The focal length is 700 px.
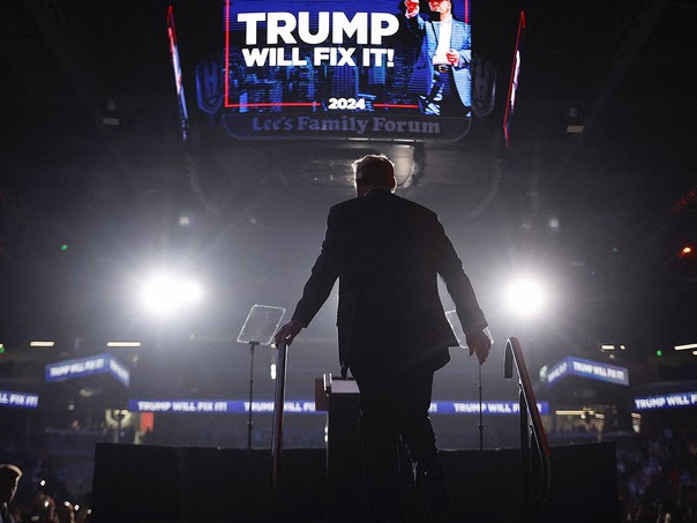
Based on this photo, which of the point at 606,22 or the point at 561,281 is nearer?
the point at 606,22

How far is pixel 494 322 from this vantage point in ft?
69.4

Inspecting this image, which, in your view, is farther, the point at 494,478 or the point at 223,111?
the point at 223,111

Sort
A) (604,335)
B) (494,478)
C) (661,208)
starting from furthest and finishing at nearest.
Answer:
(604,335) → (661,208) → (494,478)

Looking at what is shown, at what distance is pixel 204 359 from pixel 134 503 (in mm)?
18019

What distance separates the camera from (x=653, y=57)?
10.1m

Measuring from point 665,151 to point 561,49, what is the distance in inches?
143

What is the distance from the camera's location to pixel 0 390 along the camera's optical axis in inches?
751

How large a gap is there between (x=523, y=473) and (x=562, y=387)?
1879 centimetres

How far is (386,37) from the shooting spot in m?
6.92

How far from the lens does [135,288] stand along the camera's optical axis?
67.0ft

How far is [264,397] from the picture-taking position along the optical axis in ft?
73.0

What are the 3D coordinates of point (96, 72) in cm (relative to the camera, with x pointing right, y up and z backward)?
(-390, 293, -1096)

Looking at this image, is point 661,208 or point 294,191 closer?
point 294,191

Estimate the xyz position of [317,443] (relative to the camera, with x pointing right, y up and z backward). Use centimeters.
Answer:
(-93, -558, -2143)

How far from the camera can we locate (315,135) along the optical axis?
21.9ft

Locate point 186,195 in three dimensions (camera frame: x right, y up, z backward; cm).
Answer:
(-342, 139, -1490)

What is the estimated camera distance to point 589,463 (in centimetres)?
484

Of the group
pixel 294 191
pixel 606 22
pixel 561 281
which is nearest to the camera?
pixel 606 22

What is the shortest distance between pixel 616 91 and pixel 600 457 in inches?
276

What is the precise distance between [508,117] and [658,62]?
12.8ft

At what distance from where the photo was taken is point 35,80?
10.3m

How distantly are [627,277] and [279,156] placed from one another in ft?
42.6
